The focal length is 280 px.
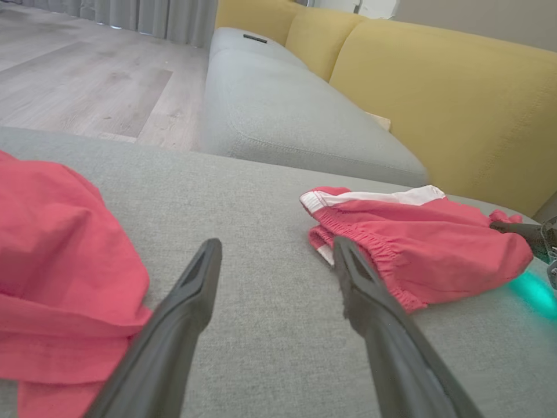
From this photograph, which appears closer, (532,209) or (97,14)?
(532,209)

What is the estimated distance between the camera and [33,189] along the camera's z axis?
6.51 inches

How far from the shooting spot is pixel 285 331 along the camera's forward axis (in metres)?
0.187

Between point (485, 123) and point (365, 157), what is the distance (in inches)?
11.92

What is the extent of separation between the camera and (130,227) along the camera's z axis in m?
0.224

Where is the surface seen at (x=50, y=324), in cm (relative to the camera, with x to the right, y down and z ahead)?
(-10.4, 5.3, 12.3)

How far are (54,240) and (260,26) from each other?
2829 millimetres

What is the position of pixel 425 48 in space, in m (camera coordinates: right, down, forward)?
(0.476, -0.521, 0.930)

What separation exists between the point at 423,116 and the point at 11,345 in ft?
3.260

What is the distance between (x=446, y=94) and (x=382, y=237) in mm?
771

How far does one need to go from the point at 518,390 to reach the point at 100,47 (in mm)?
2810

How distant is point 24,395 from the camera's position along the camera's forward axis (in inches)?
4.62

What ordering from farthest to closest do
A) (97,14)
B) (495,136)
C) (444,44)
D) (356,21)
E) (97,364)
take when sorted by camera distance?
1. (97,14)
2. (356,21)
3. (444,44)
4. (495,136)
5. (97,364)

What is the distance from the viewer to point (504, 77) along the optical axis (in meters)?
0.658

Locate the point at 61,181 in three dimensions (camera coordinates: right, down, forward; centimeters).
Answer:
(-14.2, -1.8, 18.2)

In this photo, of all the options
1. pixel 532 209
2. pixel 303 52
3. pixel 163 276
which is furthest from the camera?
pixel 303 52

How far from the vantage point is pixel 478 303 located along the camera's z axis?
0.263 meters

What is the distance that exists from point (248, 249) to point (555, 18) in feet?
3.978

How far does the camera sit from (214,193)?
0.297 meters

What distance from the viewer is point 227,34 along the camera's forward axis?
185.9 cm

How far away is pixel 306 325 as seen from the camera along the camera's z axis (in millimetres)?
194

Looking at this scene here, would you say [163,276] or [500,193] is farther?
[500,193]
